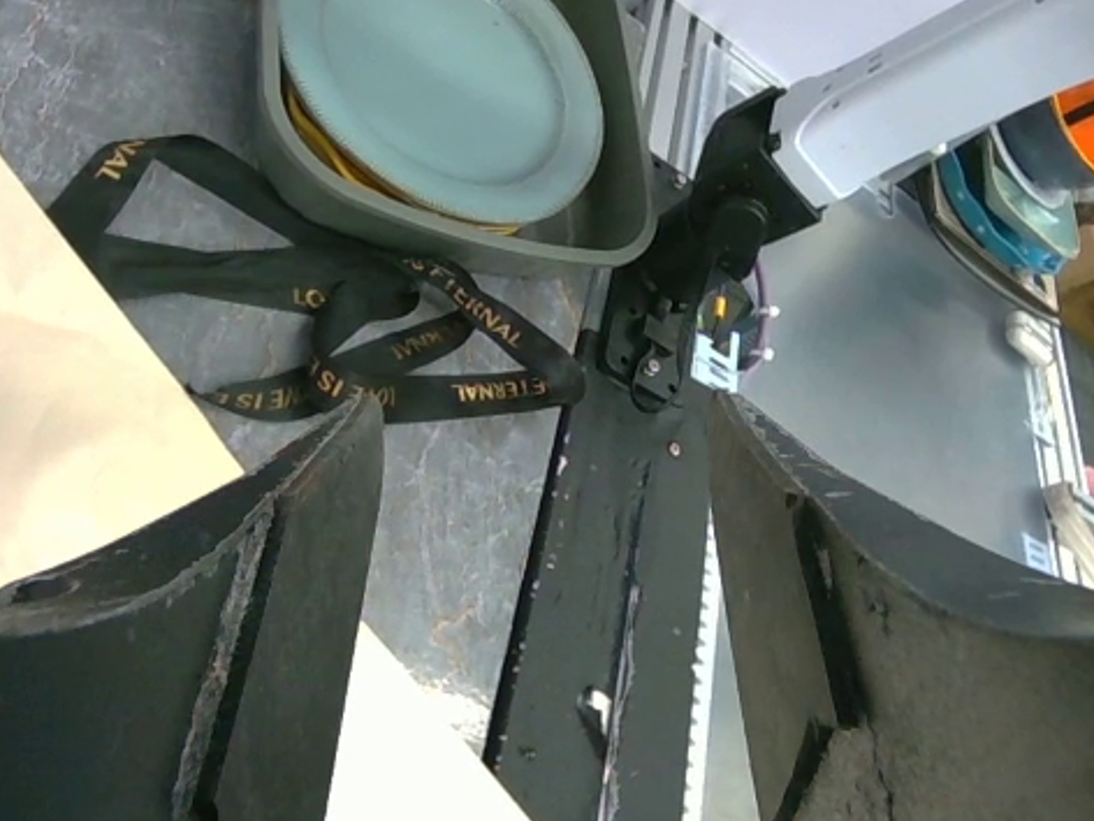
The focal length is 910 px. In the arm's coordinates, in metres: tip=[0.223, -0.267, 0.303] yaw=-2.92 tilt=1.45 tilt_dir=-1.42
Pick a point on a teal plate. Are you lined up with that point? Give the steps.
Teal plate: at (429, 59)
Going straight down, the gripper lands at: (157, 670)
Error right in the image ≈ 0.077 m
Error up in the image ≈ 0.354 m
Image right, in the arm's axes = (cos(yaw), sin(yaw)) = (cos(-2.92), sin(-2.92)) = (-0.976, -0.220)
Image up, in the arm's axes = (-sin(yaw), cos(yaw)) = (0.220, -0.976)
Move = error right · image right + error up · image up = 0.077 · (-0.976, -0.220) + 0.354 · (0.220, -0.976) = (0.003, -0.362) m
Target = tip + move = (0.223, -0.267) + (0.003, -0.362) = (0.226, -0.629) m
Distance to move = √(0.003² + (-0.362)²) = 0.362 m
Lined up (within 0.02 m)? 0.362 ≥ 0.02, so no
